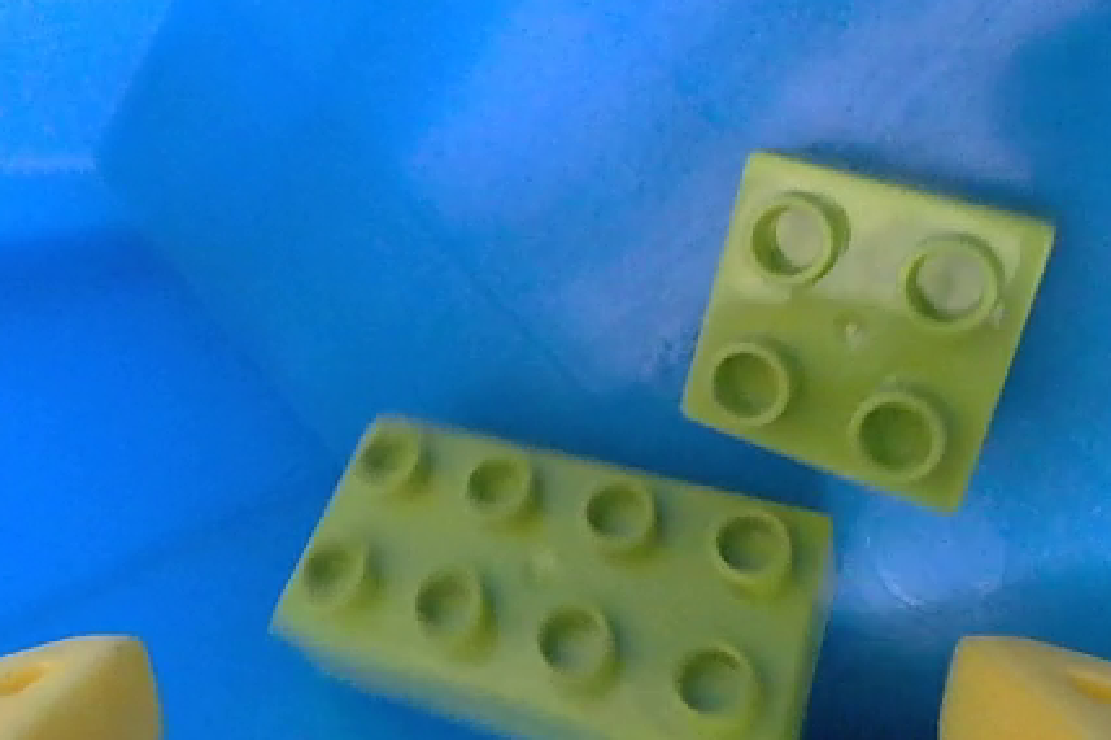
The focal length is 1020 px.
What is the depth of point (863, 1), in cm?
11.7
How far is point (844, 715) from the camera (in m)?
0.133
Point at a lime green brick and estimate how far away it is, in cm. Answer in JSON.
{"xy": [616, 619], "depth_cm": 12.0}
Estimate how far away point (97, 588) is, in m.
0.128
